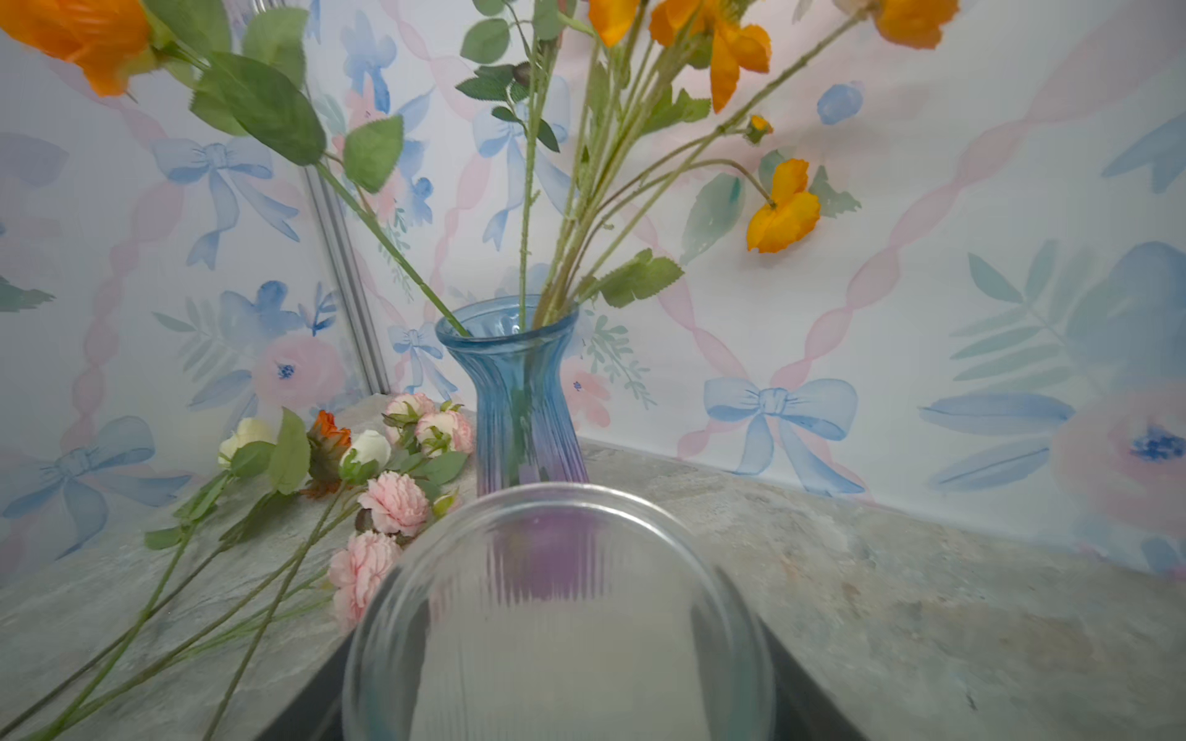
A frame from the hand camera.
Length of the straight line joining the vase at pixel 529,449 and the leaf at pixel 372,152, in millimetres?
around 204 mm
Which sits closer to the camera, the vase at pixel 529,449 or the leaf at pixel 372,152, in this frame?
the leaf
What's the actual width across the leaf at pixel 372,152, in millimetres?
around 34 mm
